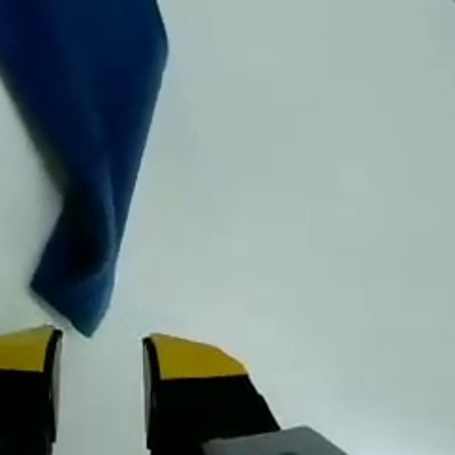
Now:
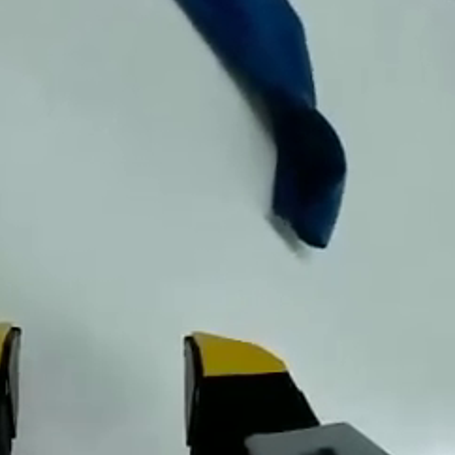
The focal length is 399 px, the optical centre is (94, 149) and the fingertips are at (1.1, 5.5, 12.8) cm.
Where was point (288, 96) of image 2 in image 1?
[80, 153]
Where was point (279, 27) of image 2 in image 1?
[117, 54]
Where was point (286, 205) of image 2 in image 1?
[47, 282]
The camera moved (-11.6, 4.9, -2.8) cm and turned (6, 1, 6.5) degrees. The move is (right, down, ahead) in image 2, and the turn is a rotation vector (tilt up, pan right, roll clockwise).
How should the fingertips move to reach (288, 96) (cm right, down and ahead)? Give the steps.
Same point in image 1: (80, 153)
Lens distortion: too large to triangulate
Depth ≈ 19.8 cm
Right of the camera ≈ 10.6 cm
Down from the camera ≈ -2.9 cm
From the fingertips = (right, down, depth) − fingertips = (10.6, -2.9, 19.8) − (1.1, 5.5, 12.8) = (9.5, -8.4, 7.0) cm
Would closing now pinch that exact spot? no
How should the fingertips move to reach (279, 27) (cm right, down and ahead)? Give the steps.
Same point in image 1: (117, 54)
Lens distortion: too large to triangulate
Depth ≈ 23.0 cm
Right of the camera ≈ 11.9 cm
Down from the camera ≈ -7.9 cm
From the fingertips = (right, down, depth) − fingertips = (11.9, -7.9, 23.0) − (1.1, 5.5, 12.8) = (10.8, -13.4, 10.2) cm
Would closing now pinch that exact spot? no
